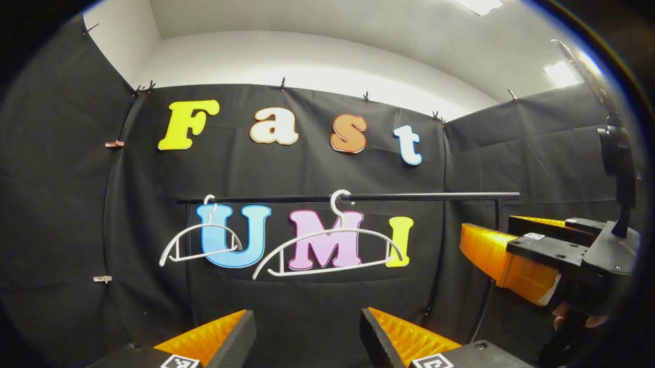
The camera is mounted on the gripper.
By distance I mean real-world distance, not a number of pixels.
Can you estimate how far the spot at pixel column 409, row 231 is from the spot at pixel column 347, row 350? Close to 0.806 metres.
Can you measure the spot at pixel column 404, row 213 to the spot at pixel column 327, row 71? Roughly 1.194 metres.
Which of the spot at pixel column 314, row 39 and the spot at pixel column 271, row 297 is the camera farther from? That's the spot at pixel column 314, row 39.
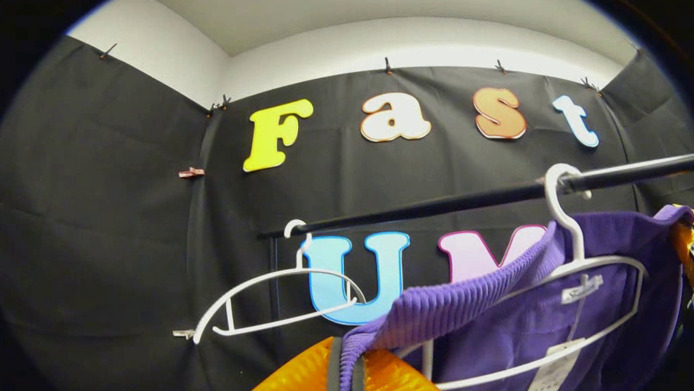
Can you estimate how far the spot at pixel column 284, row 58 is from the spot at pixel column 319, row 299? Close to 1.504 metres.
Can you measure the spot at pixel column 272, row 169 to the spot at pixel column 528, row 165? Roughly 0.871 metres.
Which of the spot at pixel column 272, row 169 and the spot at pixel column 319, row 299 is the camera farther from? That's the spot at pixel column 272, row 169.
